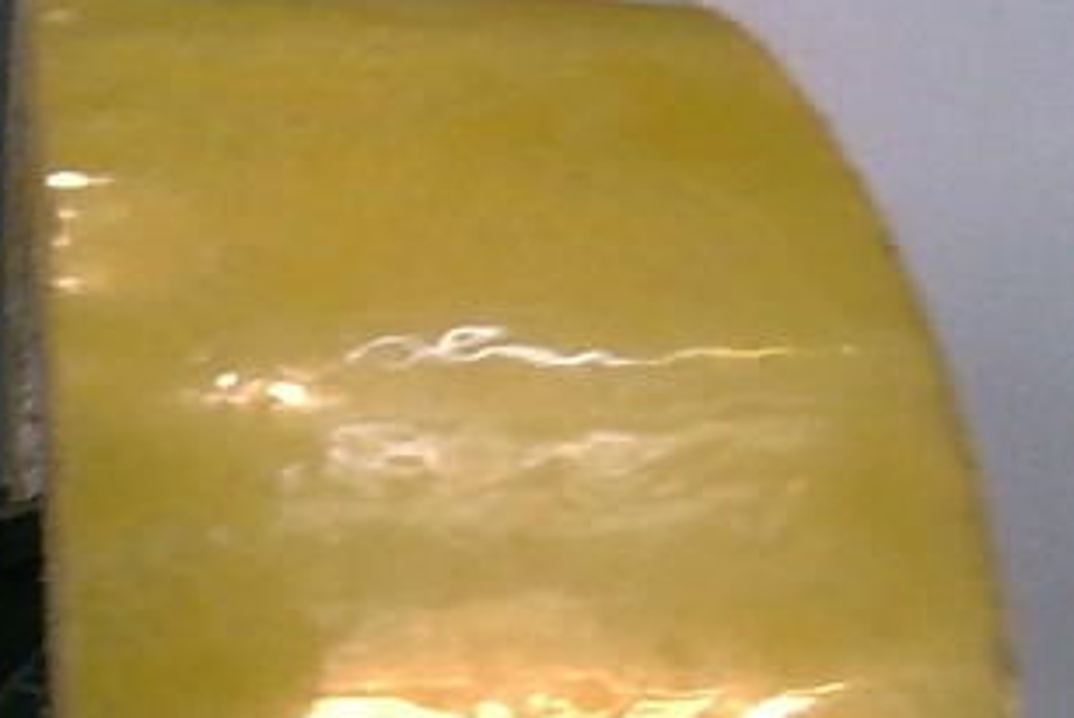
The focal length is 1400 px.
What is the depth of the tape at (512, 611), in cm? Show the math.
True span: about 4.7 cm
Opposite edges: (47, 569), (991, 569)
Span in pixels = 991 - 47 = 944 px
Depth = focal length * true span / span in pixels = 1400 * 4.7 / 944 = 7.0 cm
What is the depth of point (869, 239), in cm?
7.7
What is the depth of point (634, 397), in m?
0.070
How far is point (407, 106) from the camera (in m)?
0.077
